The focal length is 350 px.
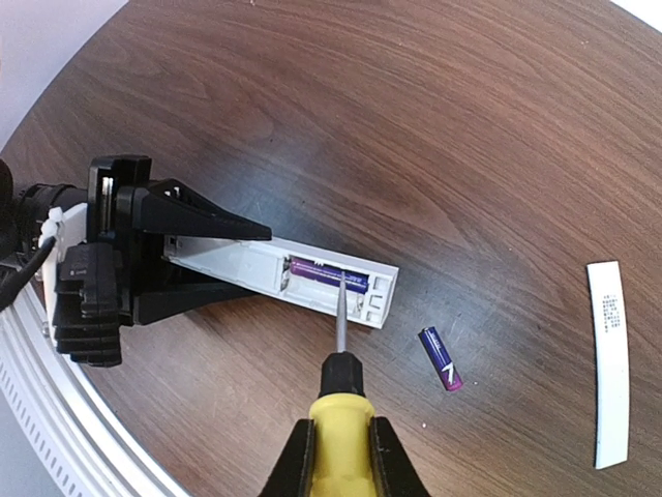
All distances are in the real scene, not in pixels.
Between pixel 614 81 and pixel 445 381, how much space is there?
0.340 m

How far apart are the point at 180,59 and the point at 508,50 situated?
0.347 m

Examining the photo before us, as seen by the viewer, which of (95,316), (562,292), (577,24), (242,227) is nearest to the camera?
(95,316)

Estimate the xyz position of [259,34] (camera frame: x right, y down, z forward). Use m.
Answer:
(-0.082, -0.225, 0.321)

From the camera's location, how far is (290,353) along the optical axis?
226 millimetres

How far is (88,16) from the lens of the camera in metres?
0.379

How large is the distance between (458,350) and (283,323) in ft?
0.386

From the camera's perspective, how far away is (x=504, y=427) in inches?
7.57

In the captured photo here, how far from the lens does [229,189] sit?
26.8 cm

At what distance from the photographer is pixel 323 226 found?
248mm

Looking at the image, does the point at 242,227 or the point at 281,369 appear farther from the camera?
the point at 281,369

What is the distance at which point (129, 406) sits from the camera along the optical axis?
0.751 ft

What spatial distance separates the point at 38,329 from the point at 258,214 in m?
0.268

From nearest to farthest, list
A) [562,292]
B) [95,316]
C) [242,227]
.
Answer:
[95,316] → [242,227] → [562,292]

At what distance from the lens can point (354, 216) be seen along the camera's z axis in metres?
0.247

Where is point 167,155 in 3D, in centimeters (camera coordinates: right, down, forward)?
(-15.5, -8.3, 29.0)

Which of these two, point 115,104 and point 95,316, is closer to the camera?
point 95,316

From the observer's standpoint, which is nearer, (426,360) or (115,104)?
(426,360)

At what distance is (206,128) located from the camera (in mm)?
291

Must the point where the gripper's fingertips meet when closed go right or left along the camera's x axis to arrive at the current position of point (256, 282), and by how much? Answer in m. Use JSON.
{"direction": "left", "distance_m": 0.047}

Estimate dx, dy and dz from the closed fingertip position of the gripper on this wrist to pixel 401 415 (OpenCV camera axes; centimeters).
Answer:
(4.1, 5.4, 11.3)

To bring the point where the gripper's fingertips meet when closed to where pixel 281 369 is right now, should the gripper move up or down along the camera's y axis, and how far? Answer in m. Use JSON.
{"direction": "down", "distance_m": 0.027}

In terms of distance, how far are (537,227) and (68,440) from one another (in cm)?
43.9

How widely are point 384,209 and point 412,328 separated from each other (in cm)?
8.5

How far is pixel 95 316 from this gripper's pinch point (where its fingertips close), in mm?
85

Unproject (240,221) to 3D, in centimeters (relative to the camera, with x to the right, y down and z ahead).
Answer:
(-5.4, -1.4, 19.4)

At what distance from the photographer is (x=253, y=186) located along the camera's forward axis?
0.266 m
